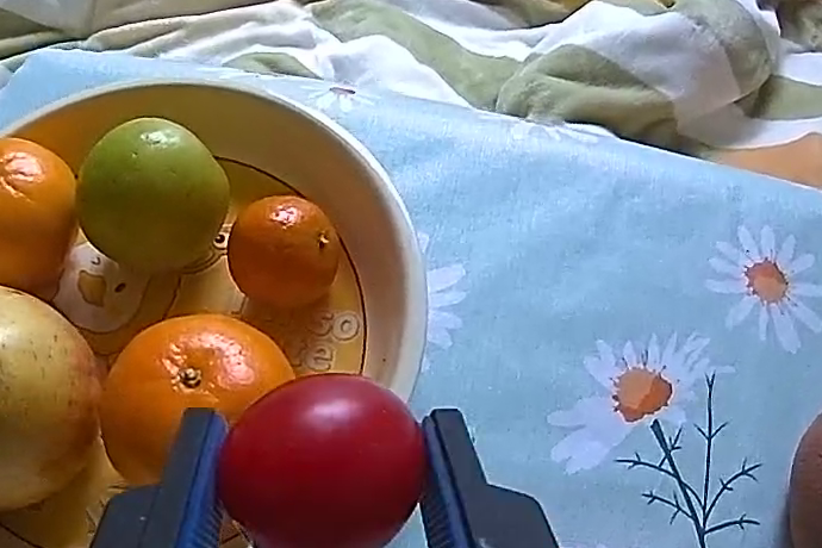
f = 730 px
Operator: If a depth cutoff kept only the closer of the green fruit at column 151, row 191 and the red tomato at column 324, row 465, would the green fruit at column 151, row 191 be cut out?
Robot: yes
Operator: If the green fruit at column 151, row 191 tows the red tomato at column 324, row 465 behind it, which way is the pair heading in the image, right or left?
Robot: left
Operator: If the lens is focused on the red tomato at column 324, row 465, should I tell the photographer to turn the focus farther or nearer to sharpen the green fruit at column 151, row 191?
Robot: farther
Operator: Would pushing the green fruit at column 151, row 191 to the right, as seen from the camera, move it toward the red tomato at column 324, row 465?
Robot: yes
